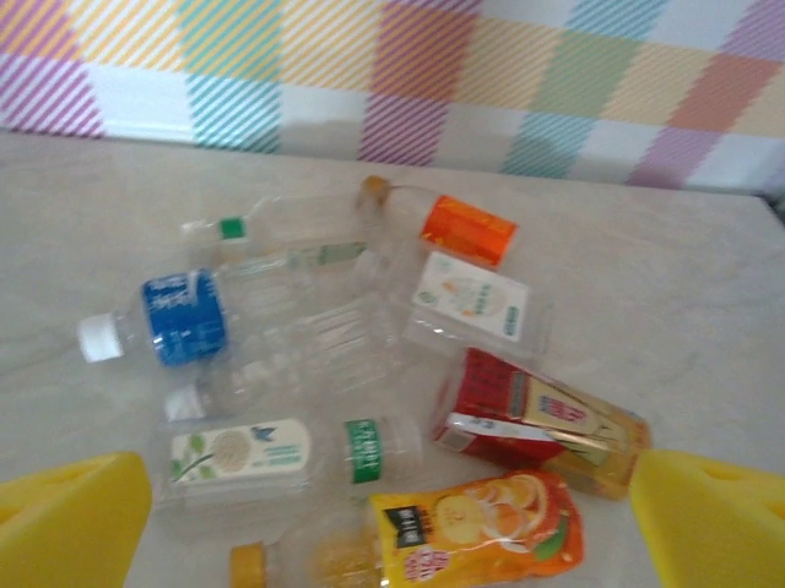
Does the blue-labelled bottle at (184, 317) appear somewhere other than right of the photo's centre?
yes
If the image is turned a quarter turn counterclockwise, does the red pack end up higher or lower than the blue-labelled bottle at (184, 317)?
higher
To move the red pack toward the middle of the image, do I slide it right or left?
left
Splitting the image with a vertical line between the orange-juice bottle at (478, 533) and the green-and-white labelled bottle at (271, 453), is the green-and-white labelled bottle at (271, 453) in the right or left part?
left
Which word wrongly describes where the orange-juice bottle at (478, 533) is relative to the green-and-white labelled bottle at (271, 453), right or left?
left
